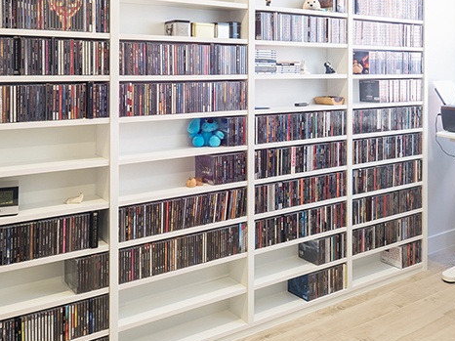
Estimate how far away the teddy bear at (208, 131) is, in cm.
211.3
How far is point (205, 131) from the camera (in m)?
2.060
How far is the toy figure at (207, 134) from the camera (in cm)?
211.3
